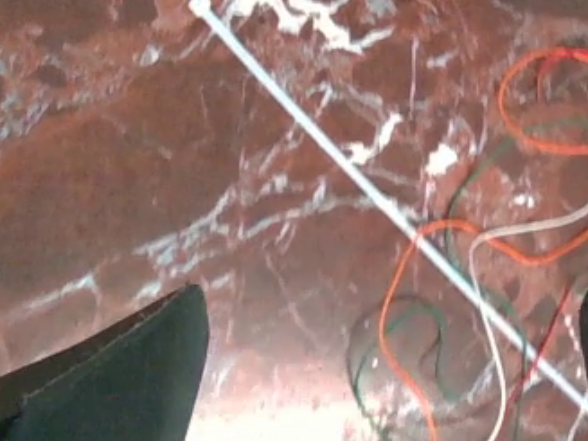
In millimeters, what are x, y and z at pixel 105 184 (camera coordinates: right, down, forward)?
(-87, -17, 344)

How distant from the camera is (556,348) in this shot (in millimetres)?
447

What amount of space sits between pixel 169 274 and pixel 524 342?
0.227m

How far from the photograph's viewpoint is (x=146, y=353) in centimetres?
12.0

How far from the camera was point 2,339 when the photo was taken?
0.341m

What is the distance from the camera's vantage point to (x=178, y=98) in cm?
34.7

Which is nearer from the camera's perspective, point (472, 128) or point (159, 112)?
point (159, 112)

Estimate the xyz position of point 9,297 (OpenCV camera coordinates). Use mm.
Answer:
(-127, 35, 339)

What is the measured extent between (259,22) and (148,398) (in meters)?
0.265

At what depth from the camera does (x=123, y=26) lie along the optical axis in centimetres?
33.4

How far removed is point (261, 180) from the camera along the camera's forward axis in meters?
0.367

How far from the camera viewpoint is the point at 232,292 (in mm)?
372

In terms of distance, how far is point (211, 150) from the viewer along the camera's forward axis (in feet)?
1.168

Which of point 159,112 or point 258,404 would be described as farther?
point 258,404

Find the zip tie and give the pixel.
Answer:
[360,179]

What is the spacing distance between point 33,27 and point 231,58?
0.087 m

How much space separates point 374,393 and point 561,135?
0.195 meters
